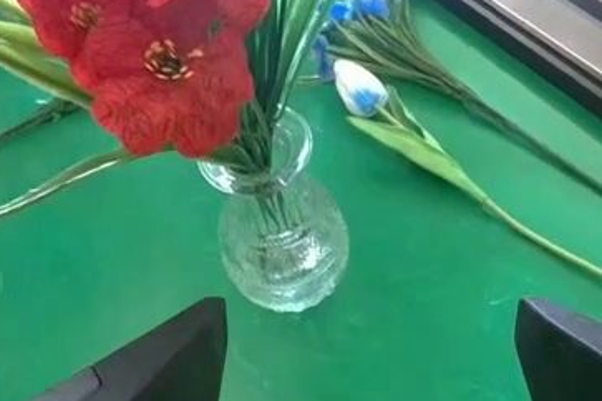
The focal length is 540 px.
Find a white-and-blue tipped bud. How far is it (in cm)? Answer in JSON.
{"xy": [362, 91], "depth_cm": 39.1}
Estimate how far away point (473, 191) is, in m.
0.37
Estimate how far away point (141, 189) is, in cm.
39.6
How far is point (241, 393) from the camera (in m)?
0.32
